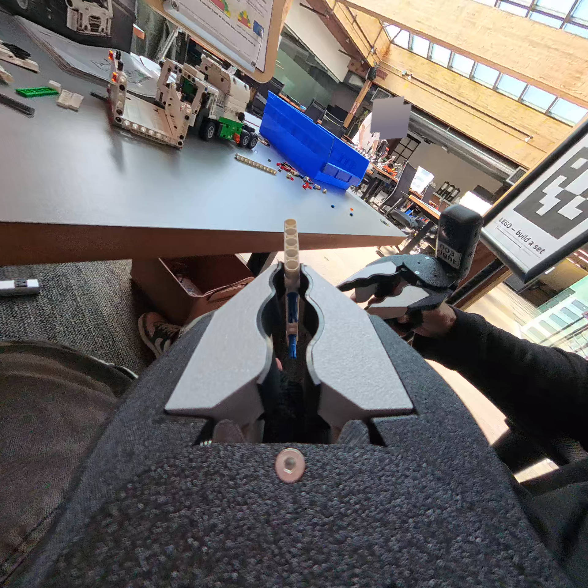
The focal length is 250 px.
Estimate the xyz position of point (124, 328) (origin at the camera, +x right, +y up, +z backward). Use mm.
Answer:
(-607, -122, -885)

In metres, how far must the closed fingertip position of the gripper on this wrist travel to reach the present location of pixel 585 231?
0.626

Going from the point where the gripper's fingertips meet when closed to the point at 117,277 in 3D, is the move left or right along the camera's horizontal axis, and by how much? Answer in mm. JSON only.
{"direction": "left", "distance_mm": 728}

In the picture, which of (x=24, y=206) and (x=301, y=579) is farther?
(x=24, y=206)

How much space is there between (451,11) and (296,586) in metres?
6.729

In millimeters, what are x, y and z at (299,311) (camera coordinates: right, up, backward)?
(4, -13, -192)

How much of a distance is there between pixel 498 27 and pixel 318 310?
645.5cm

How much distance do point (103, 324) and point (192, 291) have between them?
14.48 inches

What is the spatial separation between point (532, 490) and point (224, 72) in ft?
2.300

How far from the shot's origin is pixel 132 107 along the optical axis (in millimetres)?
317

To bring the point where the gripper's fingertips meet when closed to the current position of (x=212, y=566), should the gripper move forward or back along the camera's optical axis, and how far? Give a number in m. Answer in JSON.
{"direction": "back", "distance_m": 0.115}

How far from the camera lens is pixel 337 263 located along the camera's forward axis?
7.639 feet

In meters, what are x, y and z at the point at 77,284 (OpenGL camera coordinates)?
(-0.804, 0.037, -0.914)

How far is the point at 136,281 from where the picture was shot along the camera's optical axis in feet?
3.322

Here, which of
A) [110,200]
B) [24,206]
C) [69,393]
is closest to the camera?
[24,206]

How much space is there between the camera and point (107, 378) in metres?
0.289

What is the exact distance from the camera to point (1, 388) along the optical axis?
0.721 feet

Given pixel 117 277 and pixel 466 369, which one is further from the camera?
pixel 117 277

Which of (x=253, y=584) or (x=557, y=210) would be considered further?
(x=557, y=210)

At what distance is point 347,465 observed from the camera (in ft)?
0.163

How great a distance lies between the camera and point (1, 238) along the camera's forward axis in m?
0.135

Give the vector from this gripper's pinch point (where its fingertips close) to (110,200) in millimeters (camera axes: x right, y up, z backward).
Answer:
(-138, 56, -33)

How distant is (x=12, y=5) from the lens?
0.366m

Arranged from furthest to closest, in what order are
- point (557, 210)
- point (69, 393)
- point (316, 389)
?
point (557, 210) → point (69, 393) → point (316, 389)

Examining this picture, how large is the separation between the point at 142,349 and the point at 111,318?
0.548ft

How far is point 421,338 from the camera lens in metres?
0.382

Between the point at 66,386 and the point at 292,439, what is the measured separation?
23.6 cm
